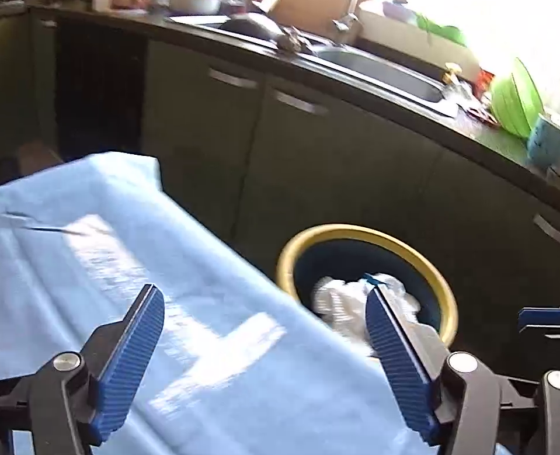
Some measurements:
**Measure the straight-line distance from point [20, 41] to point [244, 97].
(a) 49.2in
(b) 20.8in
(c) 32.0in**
a

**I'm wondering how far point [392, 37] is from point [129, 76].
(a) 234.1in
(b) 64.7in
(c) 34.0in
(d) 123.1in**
c

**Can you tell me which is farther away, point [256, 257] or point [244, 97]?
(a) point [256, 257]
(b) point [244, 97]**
a

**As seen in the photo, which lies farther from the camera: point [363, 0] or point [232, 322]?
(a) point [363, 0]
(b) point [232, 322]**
a

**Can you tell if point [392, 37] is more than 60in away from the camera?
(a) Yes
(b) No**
b

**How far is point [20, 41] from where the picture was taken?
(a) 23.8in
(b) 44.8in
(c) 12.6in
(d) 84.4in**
b

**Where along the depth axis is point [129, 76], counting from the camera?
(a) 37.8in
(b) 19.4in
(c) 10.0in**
a

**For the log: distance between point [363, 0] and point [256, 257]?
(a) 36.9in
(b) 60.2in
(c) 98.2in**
a

